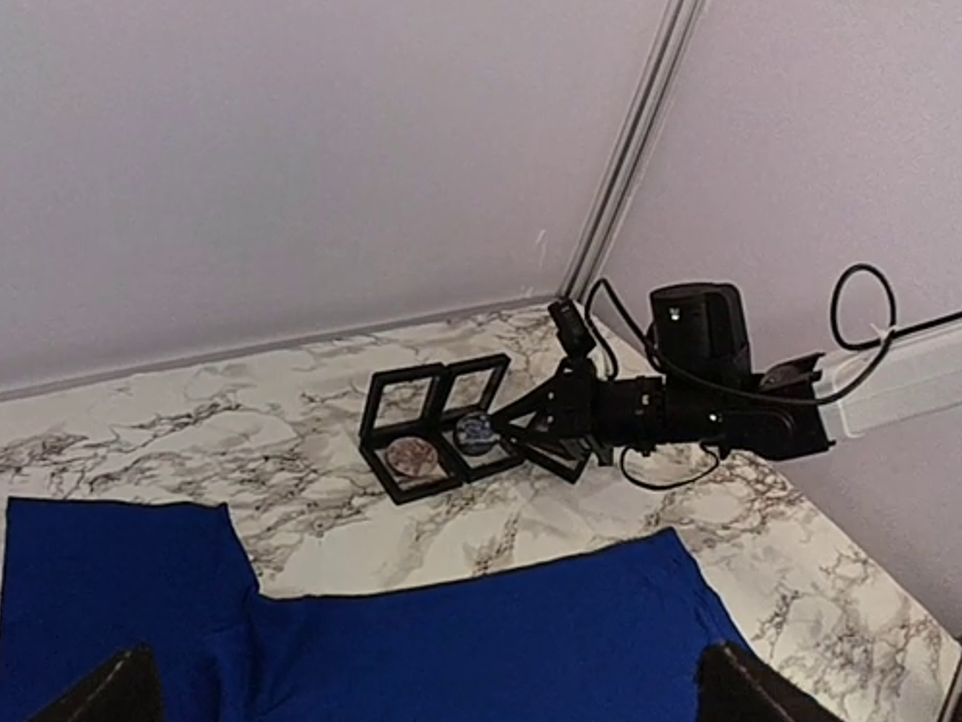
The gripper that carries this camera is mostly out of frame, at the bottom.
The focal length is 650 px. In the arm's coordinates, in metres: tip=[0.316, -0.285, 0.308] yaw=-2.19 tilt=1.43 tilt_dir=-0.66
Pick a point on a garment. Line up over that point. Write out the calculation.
Garment: at (521, 686)
Spot straight below the gripper: below the picture
Error right in the picture ≈ 0.147 m
Error up in the picture ≈ 0.165 m
Picture right, in the arm's axes = (cos(yaw), sin(yaw)) = (cos(-2.19), sin(-2.19)) = (-0.580, -0.814)
Picture up, in the arm's axes = (-sin(yaw), cos(yaw)) = (0.814, -0.580)
Move = error right × picture right + error up × picture up = 0.147 × (-0.580, -0.814) + 0.165 × (0.814, -0.580) = (0.049, -0.215) m
Target = tip + move = (0.316, -0.285) + (0.049, -0.215) = (0.365, -0.500) m
Length of the move = √(0.049² + (-0.215)²) = 0.221 m
Lined up to begin with (within 0.02 m)? 0.221 ≥ 0.02, so no
